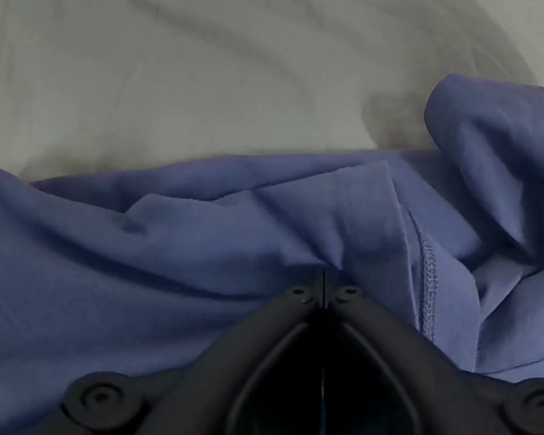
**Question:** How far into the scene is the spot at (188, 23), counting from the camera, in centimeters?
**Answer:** About 17.0 cm.

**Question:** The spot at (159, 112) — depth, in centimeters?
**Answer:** About 15.2 cm.

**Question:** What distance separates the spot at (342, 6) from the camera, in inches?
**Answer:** Somewhere near 7.1 in.

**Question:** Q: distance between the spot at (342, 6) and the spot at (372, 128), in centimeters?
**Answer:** Just about 10.2 cm.

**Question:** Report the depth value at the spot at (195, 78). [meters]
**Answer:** That's 0.158 m.

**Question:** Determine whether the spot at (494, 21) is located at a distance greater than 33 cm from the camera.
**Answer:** No.

